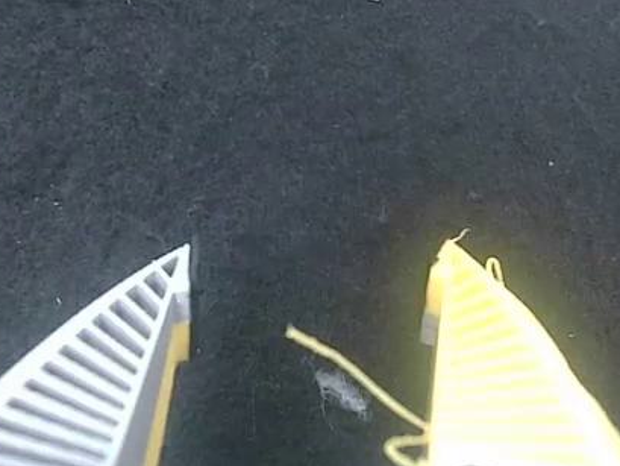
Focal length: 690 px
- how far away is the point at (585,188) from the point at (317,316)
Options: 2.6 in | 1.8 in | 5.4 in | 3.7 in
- 3.7 in
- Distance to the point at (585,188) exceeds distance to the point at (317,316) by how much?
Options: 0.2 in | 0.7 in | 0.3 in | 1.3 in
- 1.3 in
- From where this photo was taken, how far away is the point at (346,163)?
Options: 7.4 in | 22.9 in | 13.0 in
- 7.4 in
